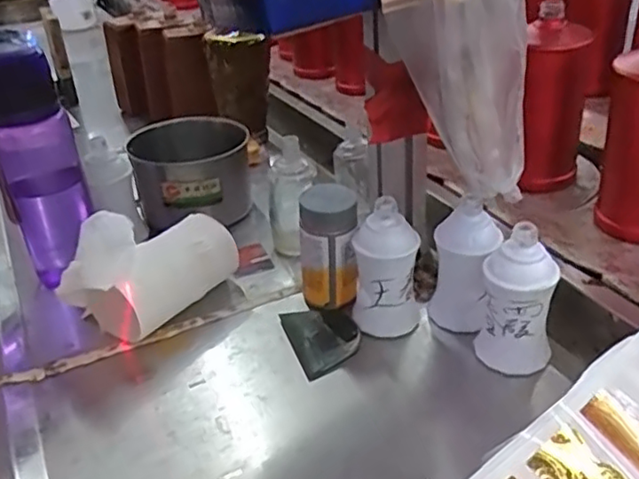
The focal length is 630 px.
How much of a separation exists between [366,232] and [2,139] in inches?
13.23

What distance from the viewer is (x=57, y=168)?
2.108 ft

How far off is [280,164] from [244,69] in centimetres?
30.1

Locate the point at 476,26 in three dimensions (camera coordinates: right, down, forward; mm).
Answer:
(102, -139, 412)

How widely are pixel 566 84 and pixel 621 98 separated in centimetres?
9.7

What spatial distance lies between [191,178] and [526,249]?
369 millimetres

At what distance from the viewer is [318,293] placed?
58.1cm

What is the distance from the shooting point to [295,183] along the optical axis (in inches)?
25.45

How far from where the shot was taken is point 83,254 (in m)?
0.571

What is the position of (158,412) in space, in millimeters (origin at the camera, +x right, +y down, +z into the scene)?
(-125, 134, 490)

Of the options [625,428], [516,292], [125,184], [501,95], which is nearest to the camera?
[625,428]

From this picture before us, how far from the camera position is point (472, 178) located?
46.0cm

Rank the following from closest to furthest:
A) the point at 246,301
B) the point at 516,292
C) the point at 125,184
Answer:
the point at 516,292
the point at 246,301
the point at 125,184

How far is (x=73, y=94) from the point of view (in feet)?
3.747

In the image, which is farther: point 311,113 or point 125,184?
point 311,113

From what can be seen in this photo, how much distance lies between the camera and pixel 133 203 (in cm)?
73.2

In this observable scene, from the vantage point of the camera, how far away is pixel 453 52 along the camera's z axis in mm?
422

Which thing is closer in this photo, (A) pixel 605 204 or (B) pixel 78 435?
(B) pixel 78 435

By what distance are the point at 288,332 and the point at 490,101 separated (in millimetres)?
264

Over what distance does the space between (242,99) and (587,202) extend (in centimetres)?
49.5

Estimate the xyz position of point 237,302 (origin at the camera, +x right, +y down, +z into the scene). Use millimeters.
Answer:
(-79, 61, 612)

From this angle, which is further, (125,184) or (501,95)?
(125,184)

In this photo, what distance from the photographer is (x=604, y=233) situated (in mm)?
623
